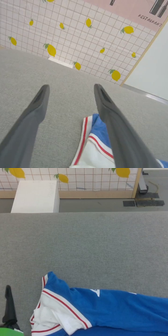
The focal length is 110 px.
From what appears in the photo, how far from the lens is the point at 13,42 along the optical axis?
2.960 feet

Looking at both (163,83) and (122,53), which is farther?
(163,83)

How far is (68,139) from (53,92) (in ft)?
0.41

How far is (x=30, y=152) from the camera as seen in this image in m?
0.06

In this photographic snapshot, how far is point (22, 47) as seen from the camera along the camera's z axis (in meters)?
0.92

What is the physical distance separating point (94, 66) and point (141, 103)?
60.4 centimetres

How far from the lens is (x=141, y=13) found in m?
0.78

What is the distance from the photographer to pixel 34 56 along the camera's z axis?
1.464 feet

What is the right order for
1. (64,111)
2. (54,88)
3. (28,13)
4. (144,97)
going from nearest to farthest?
(64,111)
(54,88)
(144,97)
(28,13)

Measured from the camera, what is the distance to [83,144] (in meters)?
0.22

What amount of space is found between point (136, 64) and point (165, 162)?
0.82 meters

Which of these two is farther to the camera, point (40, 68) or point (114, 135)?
point (40, 68)

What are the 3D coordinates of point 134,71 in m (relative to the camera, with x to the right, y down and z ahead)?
(0.491, -0.122, 1.185)

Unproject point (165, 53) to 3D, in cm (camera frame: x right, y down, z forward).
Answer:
(71.9, -26.8, 108.2)

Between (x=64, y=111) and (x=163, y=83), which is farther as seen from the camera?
(x=163, y=83)

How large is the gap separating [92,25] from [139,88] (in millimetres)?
850

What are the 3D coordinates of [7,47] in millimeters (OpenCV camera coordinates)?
(-694, -335, 926)

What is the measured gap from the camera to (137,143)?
6.0cm

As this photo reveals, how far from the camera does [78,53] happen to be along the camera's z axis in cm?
93.8

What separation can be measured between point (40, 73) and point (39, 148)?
228mm

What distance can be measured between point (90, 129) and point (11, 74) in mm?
254

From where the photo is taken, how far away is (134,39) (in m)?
0.87

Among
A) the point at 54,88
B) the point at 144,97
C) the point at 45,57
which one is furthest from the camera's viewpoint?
the point at 45,57
